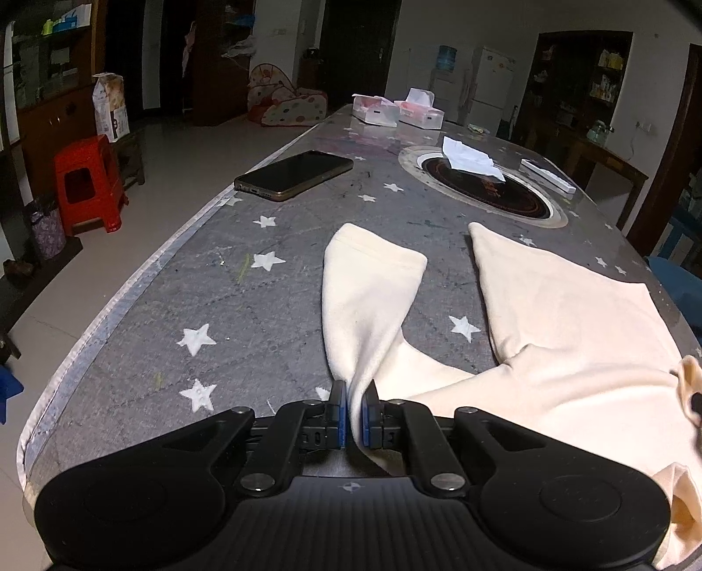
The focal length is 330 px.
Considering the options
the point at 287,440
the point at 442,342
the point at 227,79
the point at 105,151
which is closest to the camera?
the point at 287,440

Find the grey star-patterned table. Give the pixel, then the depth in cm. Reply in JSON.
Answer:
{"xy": [184, 285], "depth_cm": 21.8}

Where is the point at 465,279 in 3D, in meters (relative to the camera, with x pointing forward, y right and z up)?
(0.271, 0.098, 0.026)

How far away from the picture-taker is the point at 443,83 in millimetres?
3677

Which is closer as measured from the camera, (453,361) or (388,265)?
(453,361)

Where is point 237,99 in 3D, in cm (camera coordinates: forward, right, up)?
(318.1, -140.8, 254.7)

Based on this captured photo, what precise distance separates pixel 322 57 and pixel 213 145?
8.046 ft

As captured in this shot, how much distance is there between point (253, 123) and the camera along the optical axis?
3106 millimetres

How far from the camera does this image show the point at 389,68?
3.702 metres

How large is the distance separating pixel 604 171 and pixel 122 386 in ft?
10.847

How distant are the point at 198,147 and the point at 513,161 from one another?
271.9 cm

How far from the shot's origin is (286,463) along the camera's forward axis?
0.068 metres

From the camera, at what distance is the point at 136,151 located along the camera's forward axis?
1.645m

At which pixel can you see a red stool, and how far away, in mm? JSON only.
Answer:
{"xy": [88, 184], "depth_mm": 1174}

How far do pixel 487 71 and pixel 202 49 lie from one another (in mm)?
3506

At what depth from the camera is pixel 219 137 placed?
265.6 cm

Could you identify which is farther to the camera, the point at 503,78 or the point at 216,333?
the point at 503,78

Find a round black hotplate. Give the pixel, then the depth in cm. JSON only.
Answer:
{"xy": [487, 193], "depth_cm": 46.5}

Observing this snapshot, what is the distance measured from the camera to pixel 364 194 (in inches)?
14.46

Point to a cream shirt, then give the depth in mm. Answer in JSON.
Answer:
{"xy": [571, 325], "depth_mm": 236}

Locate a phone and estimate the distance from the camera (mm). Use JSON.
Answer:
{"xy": [294, 175], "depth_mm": 367}

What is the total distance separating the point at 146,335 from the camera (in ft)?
0.594
